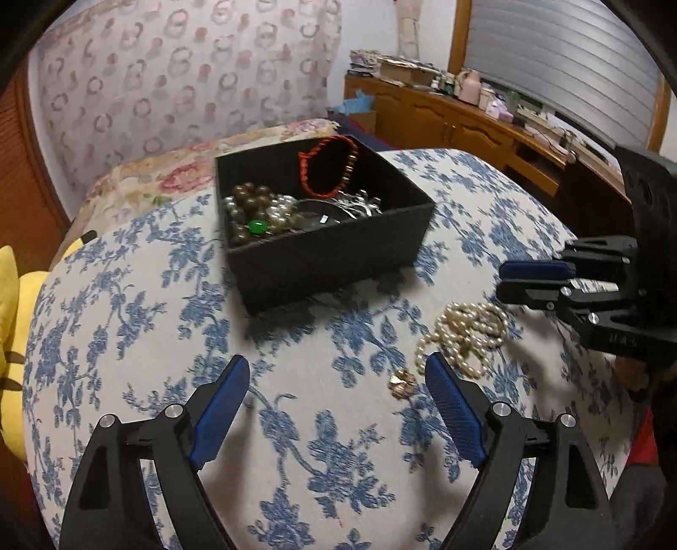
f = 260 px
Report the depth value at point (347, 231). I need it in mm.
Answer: It's about 136 mm away.
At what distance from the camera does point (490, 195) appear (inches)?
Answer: That's 11.2 in.
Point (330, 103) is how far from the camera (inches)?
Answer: Looks like 71.5 in.
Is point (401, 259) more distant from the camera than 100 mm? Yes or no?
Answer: yes
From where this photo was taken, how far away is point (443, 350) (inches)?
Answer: It's roughly 6.0 in from the lens.
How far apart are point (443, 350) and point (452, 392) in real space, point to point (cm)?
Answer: 7.1 cm
